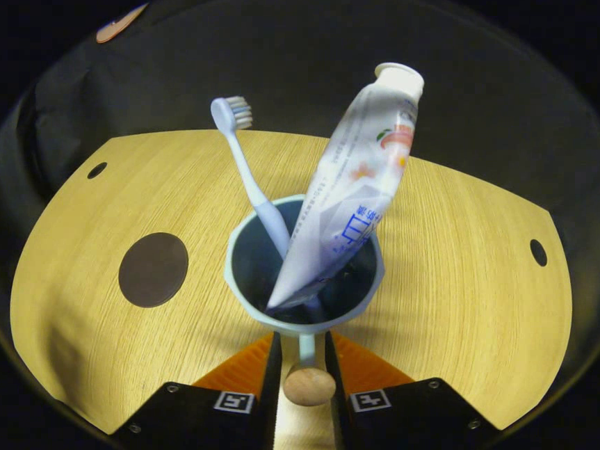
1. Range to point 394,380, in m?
Approximately 0.069 metres.
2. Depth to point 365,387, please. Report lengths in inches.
2.7 inches, roughly.
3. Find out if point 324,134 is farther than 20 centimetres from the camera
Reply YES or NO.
YES.
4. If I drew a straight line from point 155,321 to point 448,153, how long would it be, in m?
Somewhere around 0.466 metres.
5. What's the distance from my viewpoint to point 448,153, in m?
Roughly 0.277 metres from the viewpoint.
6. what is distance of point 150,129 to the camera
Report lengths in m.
Roughly 0.390 metres from the viewpoint.
